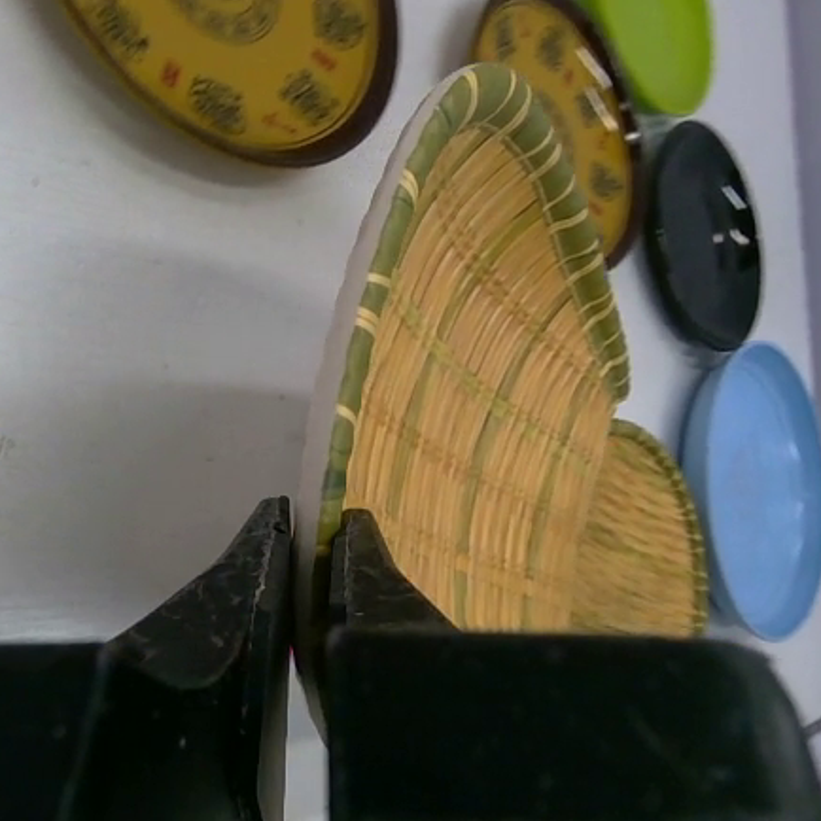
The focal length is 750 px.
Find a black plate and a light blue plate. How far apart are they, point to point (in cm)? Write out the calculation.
Black plate: pixel (704, 243), depth: about 49.7 cm
Light blue plate: pixel (753, 464), depth: about 52.6 cm
Offset in the image plane: about 15.8 cm
Depth offset = 52.6 - 49.7 = 2.9 cm
Distance = sqrt(offset in the image plane^2 + depth offset^2) = sqrt(15.8^2 + 2.9^2) = 16.1 cm
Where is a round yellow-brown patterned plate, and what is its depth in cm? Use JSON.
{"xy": [275, 67], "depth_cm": 27.8}
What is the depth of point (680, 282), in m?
0.457
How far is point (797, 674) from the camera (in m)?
0.568
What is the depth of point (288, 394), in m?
0.278
